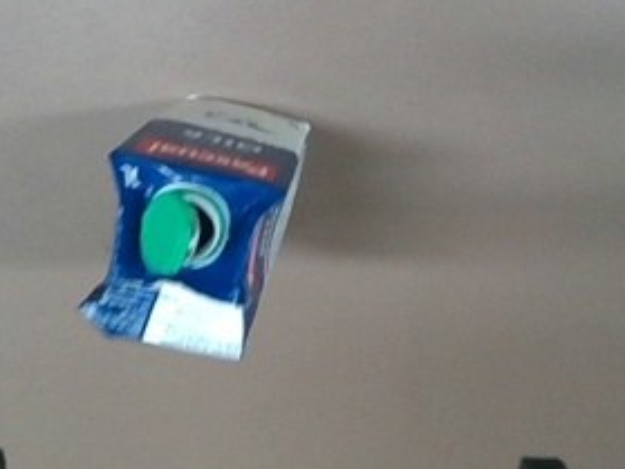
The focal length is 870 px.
Operator: Checking: how far is the surface at 204,427 from my camera right now?
Robot: ~579 millimetres
Operator: What distance is there between the surface at 5,160 and the surface at 561,218?
Robot: ~344 millimetres
Operator: The surface at 561,218: how much farther than the surface at 254,142?
Robot: ~126 millimetres
